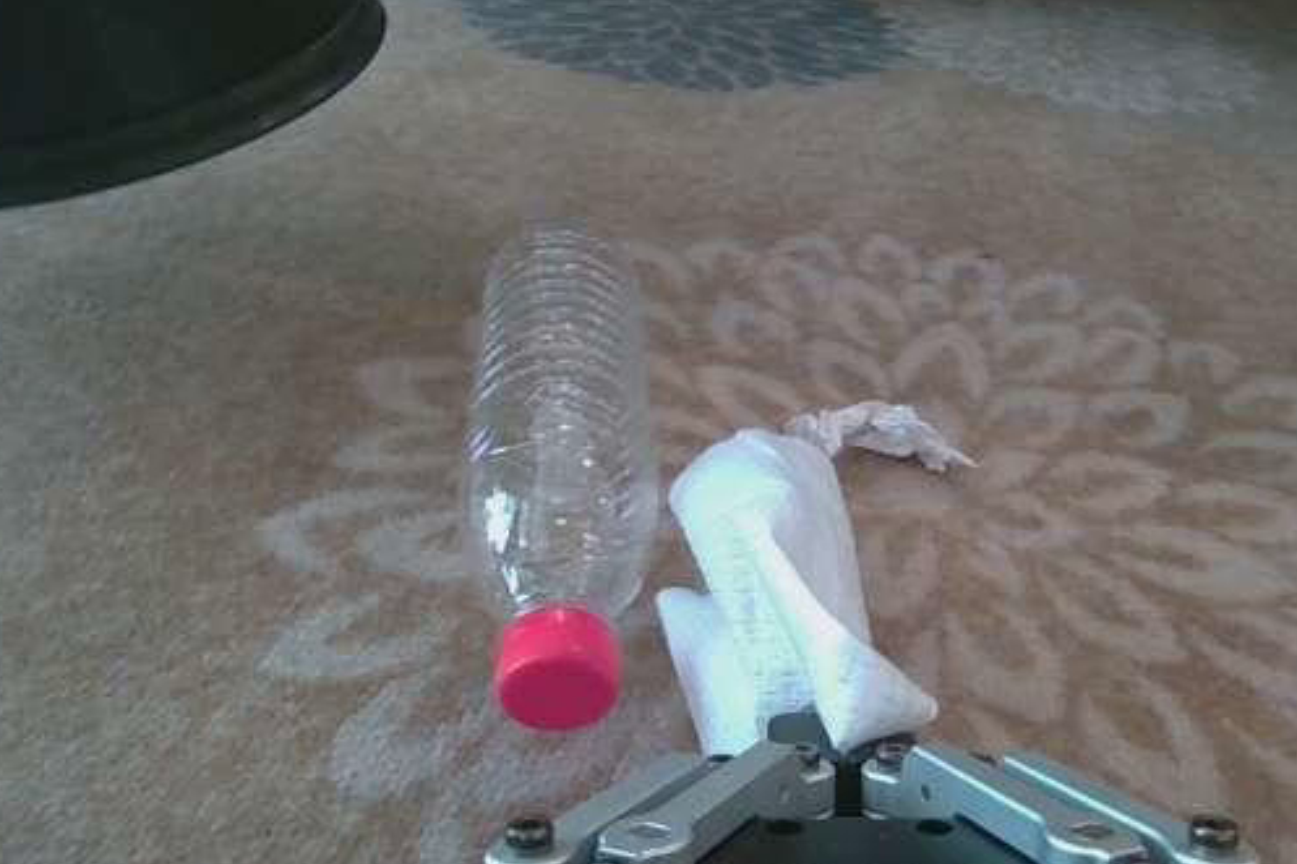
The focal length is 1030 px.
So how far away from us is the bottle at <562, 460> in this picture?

31.2 cm

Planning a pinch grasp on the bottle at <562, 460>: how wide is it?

5.9 cm

